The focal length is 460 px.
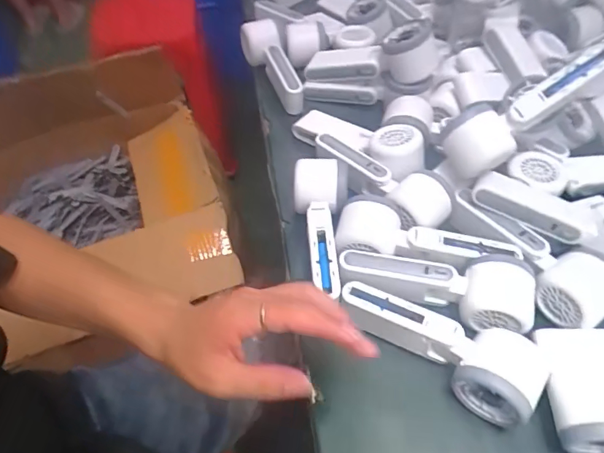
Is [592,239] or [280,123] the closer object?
[592,239]

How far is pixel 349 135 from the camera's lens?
0.55 metres

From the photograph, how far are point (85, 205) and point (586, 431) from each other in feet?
3.17

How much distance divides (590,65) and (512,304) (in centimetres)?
22.0

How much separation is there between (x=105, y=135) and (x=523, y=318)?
87.1cm

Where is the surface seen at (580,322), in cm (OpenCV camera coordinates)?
(23.6, 8.1, 38.7)

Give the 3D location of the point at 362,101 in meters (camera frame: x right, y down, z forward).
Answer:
(0.076, -0.157, 0.577)

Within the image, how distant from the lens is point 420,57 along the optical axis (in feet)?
1.72

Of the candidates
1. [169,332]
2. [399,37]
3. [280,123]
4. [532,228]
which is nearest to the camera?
[169,332]

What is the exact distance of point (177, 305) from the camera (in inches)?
14.56

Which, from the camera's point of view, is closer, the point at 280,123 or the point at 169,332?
the point at 169,332

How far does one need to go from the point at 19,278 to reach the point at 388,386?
1.095 feet

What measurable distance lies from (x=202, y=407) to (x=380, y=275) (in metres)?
0.27

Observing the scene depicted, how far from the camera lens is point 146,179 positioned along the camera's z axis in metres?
0.86

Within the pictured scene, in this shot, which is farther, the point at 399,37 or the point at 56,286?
the point at 399,37

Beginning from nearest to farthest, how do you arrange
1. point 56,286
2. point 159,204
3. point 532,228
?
point 56,286, point 532,228, point 159,204

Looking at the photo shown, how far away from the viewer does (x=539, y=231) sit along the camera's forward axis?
428 mm

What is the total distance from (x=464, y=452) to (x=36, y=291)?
0.38m

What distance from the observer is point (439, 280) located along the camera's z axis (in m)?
0.40

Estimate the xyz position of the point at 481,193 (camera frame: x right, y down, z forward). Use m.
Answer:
(0.173, -0.032, 0.441)

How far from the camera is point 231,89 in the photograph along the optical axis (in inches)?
52.85

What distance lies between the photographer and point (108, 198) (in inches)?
39.99

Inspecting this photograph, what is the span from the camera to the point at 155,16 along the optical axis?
3.853 ft
